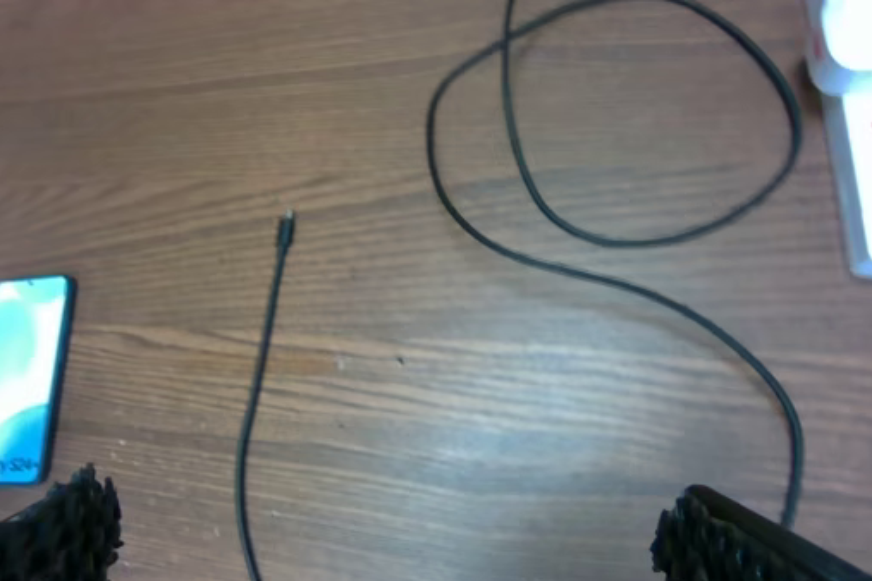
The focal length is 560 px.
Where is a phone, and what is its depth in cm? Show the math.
Pixel: (14, 409)
Edges: (1, 484), (36, 277)
Span in pixels = sqrt((36 - 1)**2 + (484 - 277)**2) = 210 px
Actual span ~ 15.7 cm
Distance = focal length * actual span / span in pixels = 560 * 15.7 / 210 = 41.9 cm
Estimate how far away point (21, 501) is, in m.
0.401
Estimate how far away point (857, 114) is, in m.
0.310
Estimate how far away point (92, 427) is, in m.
0.403
